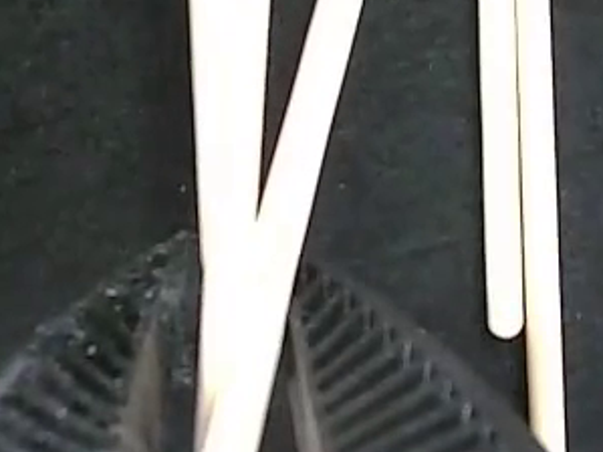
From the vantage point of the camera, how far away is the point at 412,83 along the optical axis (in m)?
0.151

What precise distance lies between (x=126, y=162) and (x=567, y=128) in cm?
7.5

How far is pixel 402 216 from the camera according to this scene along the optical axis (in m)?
0.153

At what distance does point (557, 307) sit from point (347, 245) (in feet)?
0.123

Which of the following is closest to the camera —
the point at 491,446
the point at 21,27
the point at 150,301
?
the point at 491,446

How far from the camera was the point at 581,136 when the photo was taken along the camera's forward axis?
157 mm

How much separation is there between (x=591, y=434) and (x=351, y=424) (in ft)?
0.256

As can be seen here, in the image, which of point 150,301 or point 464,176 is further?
point 464,176

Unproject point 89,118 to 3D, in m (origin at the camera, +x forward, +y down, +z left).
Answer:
(0.144, -0.017, 0.034)

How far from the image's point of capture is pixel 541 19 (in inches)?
6.02

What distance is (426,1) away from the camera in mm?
150

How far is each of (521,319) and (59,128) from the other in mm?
83

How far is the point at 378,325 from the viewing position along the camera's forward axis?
0.112 meters

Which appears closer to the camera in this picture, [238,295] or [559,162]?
[238,295]

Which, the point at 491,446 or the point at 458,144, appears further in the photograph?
the point at 458,144

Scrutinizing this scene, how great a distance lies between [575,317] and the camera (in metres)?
0.159

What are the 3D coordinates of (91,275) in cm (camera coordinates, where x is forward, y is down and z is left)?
(14.7, 0.8, 3.3)

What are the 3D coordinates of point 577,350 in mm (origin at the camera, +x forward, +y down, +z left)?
(160, 21, -47)

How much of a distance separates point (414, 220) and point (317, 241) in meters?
0.017

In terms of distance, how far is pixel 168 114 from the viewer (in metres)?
0.146

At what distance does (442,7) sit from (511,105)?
2.0 cm

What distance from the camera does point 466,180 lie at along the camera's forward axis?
0.506 feet

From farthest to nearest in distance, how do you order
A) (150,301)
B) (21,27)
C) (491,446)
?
(21,27) > (150,301) > (491,446)
